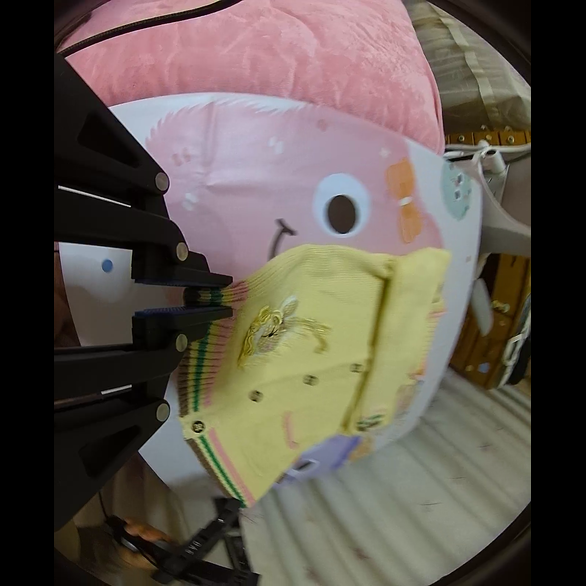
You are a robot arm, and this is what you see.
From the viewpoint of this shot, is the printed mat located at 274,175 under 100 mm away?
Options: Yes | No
No

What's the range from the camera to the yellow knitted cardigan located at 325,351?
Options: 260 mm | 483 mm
260 mm

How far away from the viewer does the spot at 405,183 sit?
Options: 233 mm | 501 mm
233 mm

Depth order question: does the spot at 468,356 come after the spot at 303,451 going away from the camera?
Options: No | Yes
Yes

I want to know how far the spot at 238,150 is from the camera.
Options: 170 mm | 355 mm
170 mm

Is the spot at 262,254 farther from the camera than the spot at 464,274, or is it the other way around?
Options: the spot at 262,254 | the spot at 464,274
the spot at 464,274

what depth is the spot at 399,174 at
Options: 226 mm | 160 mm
226 mm

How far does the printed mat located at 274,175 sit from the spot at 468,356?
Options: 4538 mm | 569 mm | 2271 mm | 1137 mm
1137 mm

